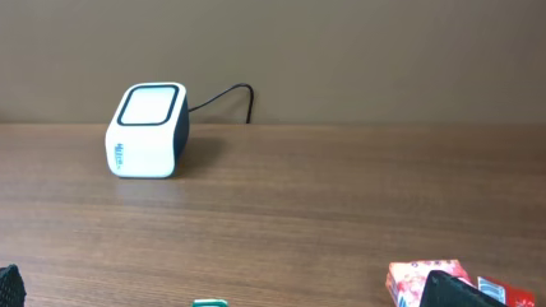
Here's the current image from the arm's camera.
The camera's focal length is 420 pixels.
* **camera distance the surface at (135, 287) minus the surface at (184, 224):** -7.7 centimetres
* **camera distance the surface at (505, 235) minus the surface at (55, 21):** -19.8 centimetres
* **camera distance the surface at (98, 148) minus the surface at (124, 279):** 23.2 centimetres
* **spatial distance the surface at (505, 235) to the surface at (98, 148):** 50.7 centimetres
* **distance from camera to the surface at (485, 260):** 37.3 centimetres
